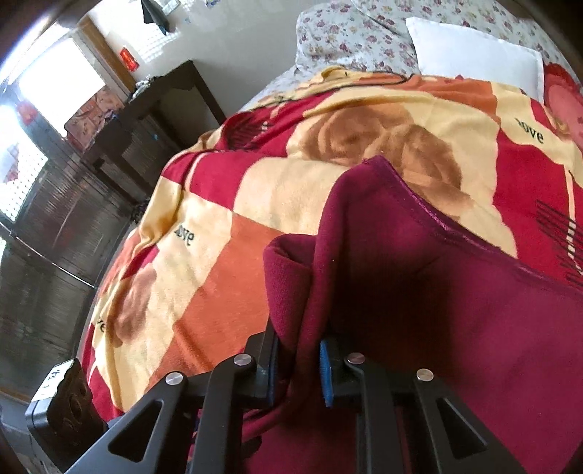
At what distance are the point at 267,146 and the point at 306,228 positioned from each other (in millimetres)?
166

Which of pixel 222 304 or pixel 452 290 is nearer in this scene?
pixel 452 290

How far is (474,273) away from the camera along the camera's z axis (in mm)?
94

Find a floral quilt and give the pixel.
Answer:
[350,40]

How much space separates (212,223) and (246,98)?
1.43m

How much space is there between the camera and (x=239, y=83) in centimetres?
109.3

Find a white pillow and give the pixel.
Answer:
[477, 62]

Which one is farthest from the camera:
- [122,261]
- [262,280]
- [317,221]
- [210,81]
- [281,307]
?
[210,81]

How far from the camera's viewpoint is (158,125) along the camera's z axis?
5.267ft

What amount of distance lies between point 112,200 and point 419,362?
2.42 metres

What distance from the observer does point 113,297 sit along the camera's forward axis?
256 mm

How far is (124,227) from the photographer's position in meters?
1.82

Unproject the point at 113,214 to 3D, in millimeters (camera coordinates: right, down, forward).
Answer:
(-1774, -439, 1667)

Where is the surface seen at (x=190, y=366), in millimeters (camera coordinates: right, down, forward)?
(-105, 109, 193)

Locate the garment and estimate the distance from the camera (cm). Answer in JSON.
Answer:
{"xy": [419, 292], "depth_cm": 10.6}

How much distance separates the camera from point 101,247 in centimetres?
164.8

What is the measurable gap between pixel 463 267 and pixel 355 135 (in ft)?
0.60

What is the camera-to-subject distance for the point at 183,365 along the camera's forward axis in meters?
0.20

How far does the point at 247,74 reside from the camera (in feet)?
3.32

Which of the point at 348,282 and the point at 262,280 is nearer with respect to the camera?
the point at 348,282
